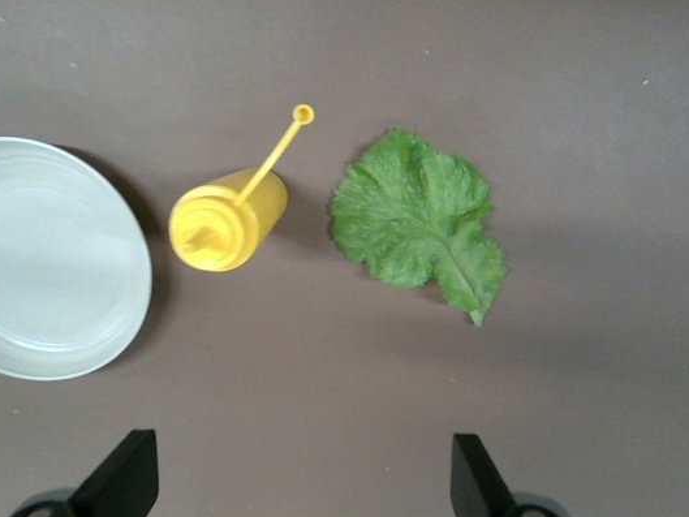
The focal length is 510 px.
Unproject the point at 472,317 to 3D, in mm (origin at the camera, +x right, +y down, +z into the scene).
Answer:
(105, 48, 417)

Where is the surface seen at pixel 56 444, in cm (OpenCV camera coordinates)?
(-26.7, 17.3, 46.2)

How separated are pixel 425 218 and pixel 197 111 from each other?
0.194m

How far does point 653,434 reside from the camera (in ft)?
1.479

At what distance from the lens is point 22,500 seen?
478 millimetres

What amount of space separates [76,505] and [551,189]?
1.249 feet

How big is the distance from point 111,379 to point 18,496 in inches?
6.45

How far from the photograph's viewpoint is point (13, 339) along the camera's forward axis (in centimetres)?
42.5

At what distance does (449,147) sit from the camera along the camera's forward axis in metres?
0.392

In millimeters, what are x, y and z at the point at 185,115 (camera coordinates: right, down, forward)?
(-123, -111, 387)

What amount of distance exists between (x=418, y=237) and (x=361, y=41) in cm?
15.3

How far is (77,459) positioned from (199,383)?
0.478ft

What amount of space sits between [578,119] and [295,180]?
224mm

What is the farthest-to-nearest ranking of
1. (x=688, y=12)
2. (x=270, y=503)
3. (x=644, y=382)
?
1. (x=270, y=503)
2. (x=644, y=382)
3. (x=688, y=12)

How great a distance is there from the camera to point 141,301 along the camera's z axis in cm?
40.3

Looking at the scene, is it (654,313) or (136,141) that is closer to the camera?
(136,141)

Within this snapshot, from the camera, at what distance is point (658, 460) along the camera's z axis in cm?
45.7

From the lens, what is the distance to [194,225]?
0.255m

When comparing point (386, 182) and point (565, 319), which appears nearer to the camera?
point (386, 182)

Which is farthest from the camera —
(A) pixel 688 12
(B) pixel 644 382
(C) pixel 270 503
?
(C) pixel 270 503

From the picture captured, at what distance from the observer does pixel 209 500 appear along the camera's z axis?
47.5 cm

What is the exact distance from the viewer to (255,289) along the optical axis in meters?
0.422

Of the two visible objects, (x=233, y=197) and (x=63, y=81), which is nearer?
(x=233, y=197)
